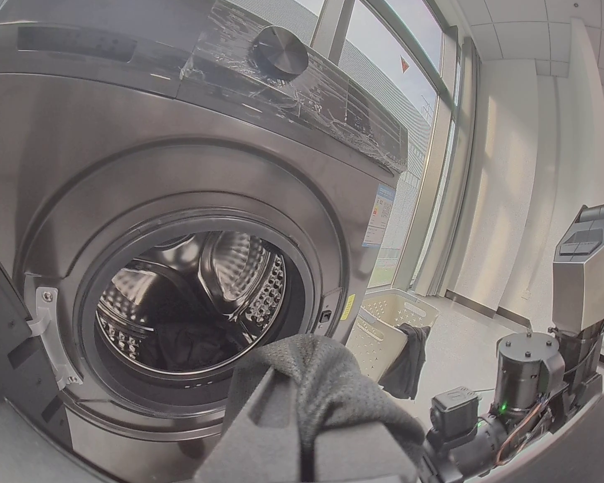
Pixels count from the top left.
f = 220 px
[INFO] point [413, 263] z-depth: 74 in
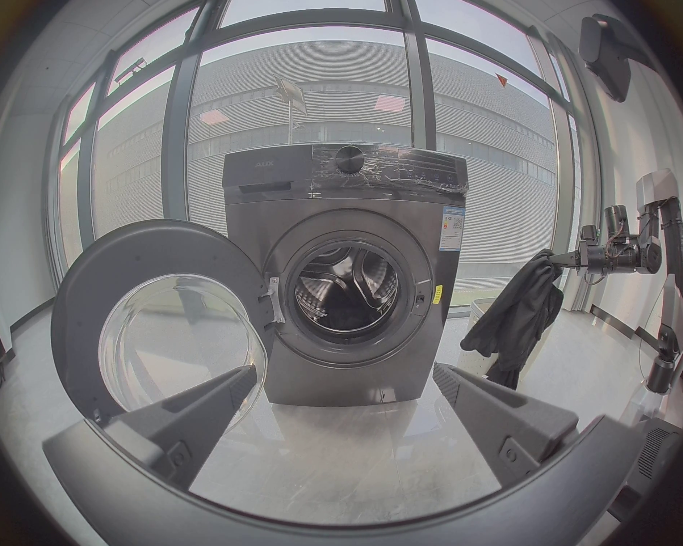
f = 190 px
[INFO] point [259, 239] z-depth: 16 in
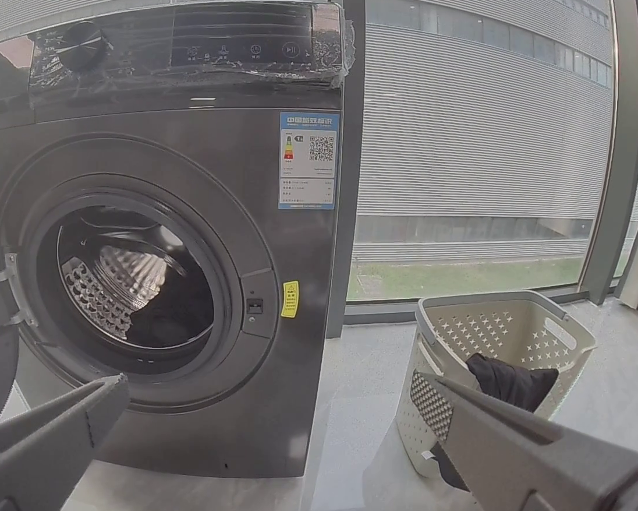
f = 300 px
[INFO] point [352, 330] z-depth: 46 in
